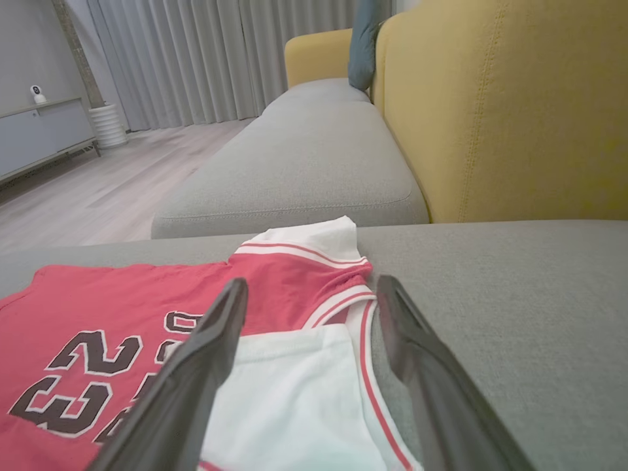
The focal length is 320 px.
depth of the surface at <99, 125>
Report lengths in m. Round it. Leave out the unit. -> 3.1
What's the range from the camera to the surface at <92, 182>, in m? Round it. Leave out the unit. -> 2.2
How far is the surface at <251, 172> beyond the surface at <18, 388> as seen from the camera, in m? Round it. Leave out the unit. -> 0.5
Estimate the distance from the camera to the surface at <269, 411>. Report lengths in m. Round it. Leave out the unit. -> 0.2
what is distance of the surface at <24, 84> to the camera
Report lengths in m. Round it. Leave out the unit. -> 2.5
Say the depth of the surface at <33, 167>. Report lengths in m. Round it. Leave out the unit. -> 2.2
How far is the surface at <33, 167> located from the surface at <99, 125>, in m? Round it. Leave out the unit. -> 1.0
